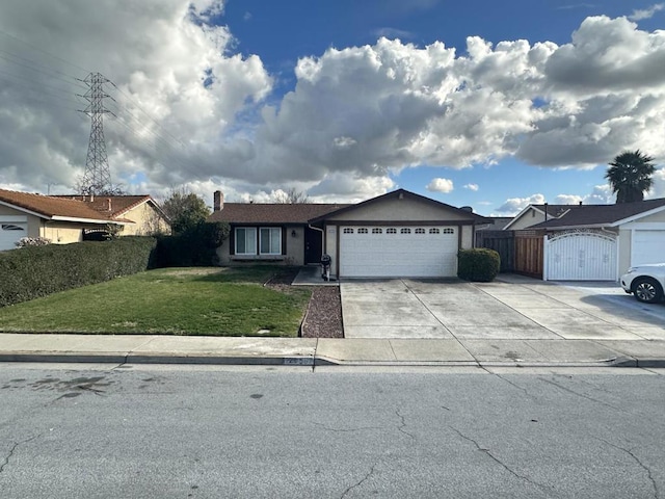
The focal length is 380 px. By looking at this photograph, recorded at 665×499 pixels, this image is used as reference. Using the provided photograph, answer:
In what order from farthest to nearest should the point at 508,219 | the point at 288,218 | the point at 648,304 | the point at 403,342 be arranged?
the point at 508,219 → the point at 288,218 → the point at 648,304 → the point at 403,342

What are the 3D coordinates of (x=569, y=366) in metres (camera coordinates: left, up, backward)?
(-3.92, -1.93, -6.22)

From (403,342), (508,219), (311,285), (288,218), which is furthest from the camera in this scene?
(508,219)

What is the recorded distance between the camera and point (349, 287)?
551 inches

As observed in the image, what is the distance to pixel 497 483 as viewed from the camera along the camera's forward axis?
3070 millimetres

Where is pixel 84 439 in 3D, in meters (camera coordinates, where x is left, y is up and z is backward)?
(2.46, -1.89, -3.75)

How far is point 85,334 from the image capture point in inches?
296

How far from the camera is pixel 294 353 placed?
21.1 ft

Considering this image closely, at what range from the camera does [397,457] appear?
3.46 metres

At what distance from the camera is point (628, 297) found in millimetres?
11977

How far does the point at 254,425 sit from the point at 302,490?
1.26m

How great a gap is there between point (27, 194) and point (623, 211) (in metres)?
28.3

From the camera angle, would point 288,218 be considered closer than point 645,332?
No

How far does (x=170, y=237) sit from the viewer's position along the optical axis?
22.1 metres

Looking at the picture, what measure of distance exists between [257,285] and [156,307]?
4724 mm

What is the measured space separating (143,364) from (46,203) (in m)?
16.8

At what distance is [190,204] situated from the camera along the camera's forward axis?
2648 cm

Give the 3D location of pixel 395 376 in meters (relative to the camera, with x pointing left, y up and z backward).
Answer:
(-0.95, -1.91, -5.66)

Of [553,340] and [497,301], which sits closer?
[553,340]

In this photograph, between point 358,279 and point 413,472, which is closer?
point 413,472

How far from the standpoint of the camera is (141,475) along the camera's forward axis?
3152mm

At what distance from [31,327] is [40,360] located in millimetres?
2182

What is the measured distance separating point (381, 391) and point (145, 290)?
34.4 ft
